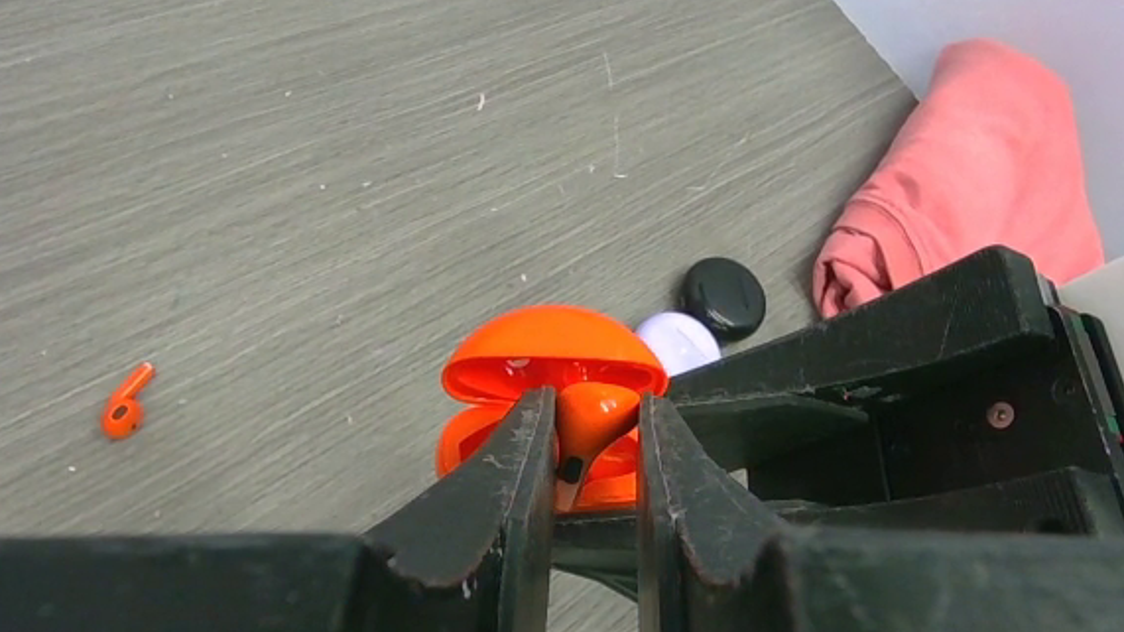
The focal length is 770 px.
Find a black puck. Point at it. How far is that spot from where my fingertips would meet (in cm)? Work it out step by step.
Where the fingertips would meet: at (589, 411), depth ≈ 14.9 cm
Black puck: at (721, 292), depth ≈ 41.2 cm
Forward = object depth - fingertip depth = 41.2 - 14.9 = 26.3 cm
Right of the fingertips ≈ 6.6 cm
Down from the fingertips ≈ -3.4 cm
Total distance = √(forward² + right² + down²) = √(26.3² + 6.6² + (-3.4)²) = 27.3 cm
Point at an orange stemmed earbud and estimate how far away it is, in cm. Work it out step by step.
Position in the image: (124, 414)
Edge pixels: (112, 438), (149, 364)
Span in pixels = √((149 - 112)² + (438 - 364)²) = 83 px
Actual span ≈ 3.2 cm
Distance = focal length × actual span / span in pixels = 770 × 3.2 / 83 = 29.7 cm
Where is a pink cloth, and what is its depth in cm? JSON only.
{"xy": [979, 172], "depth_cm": 47.8}
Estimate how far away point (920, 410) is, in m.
0.178
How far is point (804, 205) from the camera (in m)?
0.491
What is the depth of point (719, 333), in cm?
40.8
